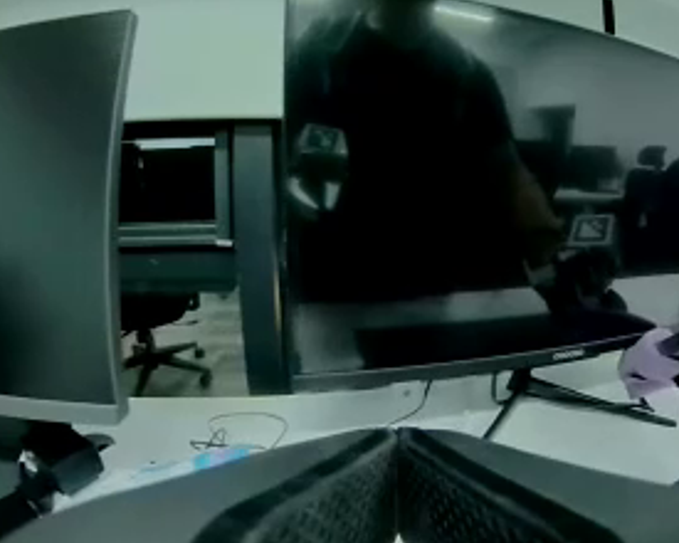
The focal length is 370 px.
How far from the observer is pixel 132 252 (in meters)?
0.810

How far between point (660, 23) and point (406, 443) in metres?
1.267

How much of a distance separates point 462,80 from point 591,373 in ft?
1.720

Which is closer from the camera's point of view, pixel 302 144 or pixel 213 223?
pixel 302 144

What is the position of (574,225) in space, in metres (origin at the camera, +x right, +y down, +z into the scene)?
(0.244, -0.046, 0.340)

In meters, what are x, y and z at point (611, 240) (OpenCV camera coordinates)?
(0.301, -0.031, 0.349)

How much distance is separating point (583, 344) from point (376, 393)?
29.8 centimetres

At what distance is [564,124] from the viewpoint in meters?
0.310

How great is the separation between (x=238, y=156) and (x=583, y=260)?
0.660 m

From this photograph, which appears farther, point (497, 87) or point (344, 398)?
point (344, 398)

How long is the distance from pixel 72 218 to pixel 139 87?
538 millimetres

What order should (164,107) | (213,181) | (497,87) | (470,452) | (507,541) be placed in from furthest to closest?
(213,181) → (164,107) → (497,87) → (470,452) → (507,541)

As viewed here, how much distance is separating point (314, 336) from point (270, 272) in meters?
0.480

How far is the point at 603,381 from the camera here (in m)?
0.503

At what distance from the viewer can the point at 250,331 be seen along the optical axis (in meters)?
0.840

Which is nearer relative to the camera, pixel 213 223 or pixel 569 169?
pixel 569 169

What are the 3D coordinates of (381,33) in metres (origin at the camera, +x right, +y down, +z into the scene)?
(0.031, -0.202, 0.279)

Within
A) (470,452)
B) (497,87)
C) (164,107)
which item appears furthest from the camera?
(164,107)

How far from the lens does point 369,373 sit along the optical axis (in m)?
0.369

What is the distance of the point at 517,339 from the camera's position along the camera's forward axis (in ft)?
1.221

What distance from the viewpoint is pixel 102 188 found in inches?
10.34

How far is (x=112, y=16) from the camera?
25.1cm

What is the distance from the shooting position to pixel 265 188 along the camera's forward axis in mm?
769
